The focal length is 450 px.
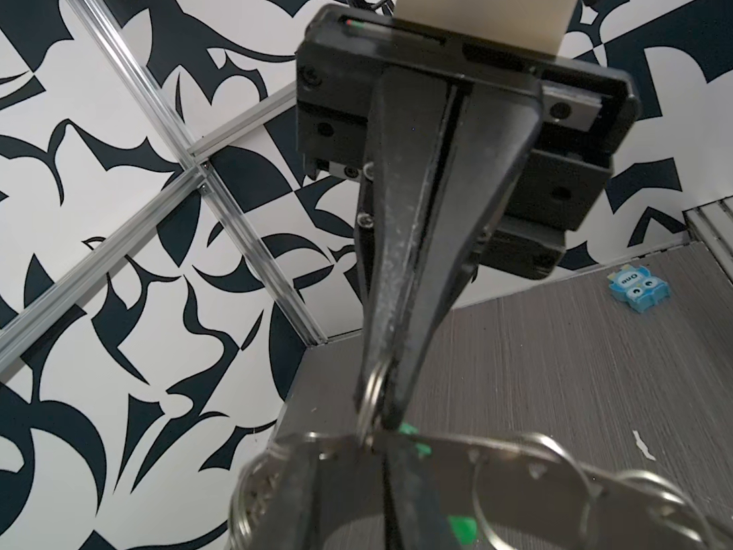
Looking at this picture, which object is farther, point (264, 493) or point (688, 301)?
point (688, 301)

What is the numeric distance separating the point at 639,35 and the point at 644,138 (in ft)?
0.46

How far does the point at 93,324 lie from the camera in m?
0.63

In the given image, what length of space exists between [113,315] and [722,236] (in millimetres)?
868

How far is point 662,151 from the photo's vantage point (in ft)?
2.18

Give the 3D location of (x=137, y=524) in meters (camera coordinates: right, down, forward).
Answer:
(-0.305, 0.302, 0.633)

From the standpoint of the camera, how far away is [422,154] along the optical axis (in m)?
0.11

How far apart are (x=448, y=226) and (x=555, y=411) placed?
556mm

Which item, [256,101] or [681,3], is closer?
[681,3]

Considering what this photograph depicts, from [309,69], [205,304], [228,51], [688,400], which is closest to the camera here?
[309,69]

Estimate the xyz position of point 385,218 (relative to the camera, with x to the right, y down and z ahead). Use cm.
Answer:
(0.4, -1.3, 10.5)

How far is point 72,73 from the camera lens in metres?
0.67

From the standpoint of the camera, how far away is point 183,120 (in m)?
0.80

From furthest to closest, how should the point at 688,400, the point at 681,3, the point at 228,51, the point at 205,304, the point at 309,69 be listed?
the point at 205,304 > the point at 228,51 > the point at 681,3 > the point at 688,400 > the point at 309,69

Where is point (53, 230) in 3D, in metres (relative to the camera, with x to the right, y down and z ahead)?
(-0.432, -0.060, 0.601)

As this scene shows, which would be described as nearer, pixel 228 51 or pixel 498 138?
pixel 498 138

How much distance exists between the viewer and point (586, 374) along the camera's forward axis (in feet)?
1.98

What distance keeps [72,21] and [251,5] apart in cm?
31.0

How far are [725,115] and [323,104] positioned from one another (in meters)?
0.72

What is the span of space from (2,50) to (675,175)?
3.259ft

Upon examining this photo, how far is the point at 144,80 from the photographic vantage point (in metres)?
0.76

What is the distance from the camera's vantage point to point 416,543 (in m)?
0.07

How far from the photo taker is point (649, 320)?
613mm
